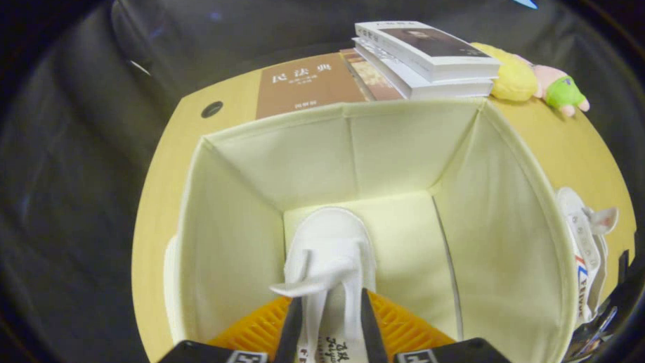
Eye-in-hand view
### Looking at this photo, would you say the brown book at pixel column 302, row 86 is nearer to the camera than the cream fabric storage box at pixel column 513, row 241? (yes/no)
no

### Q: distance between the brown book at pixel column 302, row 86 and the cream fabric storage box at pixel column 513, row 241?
381 millimeters

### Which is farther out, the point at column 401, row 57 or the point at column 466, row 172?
the point at column 401, row 57

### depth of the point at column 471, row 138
150 millimeters

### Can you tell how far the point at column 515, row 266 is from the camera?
100 millimeters

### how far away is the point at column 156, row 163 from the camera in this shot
403 millimeters

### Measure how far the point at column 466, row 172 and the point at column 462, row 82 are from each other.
213 millimeters

